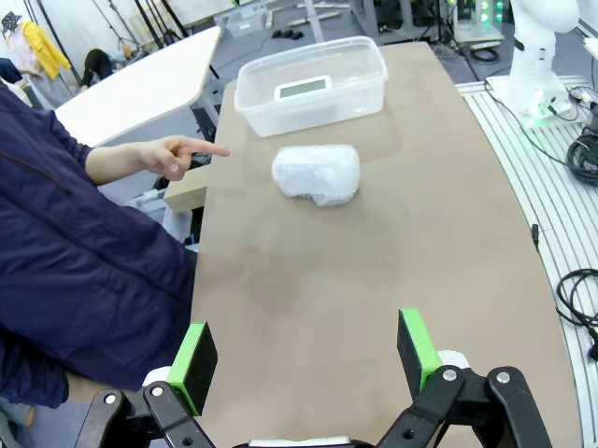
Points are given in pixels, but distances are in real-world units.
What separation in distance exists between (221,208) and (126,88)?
0.938 m

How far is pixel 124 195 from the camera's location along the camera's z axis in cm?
226.6

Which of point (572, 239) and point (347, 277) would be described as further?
point (572, 239)

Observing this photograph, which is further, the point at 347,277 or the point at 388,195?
the point at 388,195

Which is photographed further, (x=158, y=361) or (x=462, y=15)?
(x=462, y=15)

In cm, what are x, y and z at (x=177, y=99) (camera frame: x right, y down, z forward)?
(-39.8, -41.7, 98.9)

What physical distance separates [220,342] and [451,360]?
483 mm

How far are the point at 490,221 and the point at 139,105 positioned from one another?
1128 millimetres

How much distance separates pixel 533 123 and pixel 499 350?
658 mm

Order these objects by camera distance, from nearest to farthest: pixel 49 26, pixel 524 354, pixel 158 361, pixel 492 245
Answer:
pixel 524 354 < pixel 492 245 < pixel 158 361 < pixel 49 26

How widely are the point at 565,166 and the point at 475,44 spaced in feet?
7.075

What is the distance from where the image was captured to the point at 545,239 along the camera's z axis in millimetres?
592

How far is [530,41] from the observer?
0.598 metres

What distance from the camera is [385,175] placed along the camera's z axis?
615mm

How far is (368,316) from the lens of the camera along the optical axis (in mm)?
487

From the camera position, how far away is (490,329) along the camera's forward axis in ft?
1.394

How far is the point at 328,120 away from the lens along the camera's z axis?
715 millimetres

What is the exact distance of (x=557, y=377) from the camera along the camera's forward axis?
0.353m

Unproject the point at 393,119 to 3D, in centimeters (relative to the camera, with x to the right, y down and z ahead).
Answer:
(19.8, -23.6, 68.6)

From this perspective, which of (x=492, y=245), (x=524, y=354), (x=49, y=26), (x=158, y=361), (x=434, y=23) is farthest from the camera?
(x=49, y=26)

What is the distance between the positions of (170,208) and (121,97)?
78.0cm

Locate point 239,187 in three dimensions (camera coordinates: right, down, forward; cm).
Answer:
(-12.9, -8.7, 69.3)

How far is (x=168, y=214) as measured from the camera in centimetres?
182.4
